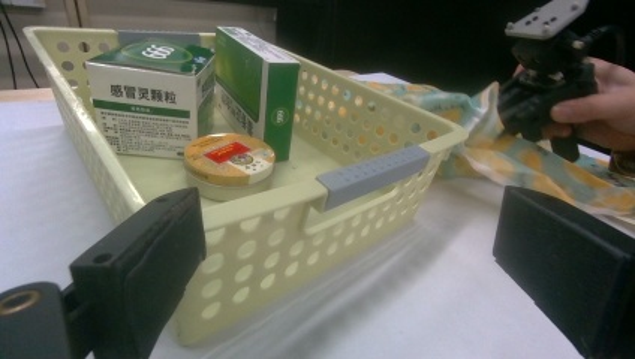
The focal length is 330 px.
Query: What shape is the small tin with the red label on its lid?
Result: Round and flat
Query: between the basket seen at (300,225) and the spot at (330,228) which is further from camera
Result: Looking at the basket seen at (300,225) and the spot at (330,228), the one further back is the spot at (330,228).
Query: Check whether the spot at (321,305) lies at a greater depth than the spot at (316,65). Write 1 for yes and 0 for no.
Result: 0
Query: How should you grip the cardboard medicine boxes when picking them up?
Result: Grip them gently by opposite sides so that the cardboard isn't crushed.
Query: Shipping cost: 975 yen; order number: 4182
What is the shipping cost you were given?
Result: 975 yen
Query: Check: the spot at (334,145) nearer than 60 centimeters to camera? Write 1 for yes and 0 for no.
Result: 1
Query: Does the spot at (345,186) lie farther from the camera than the spot at (93,192)? Write 1 for yes and 0 for no.
Result: 0
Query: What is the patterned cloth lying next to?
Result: The patterned cloth is lying next to the plastic basket.
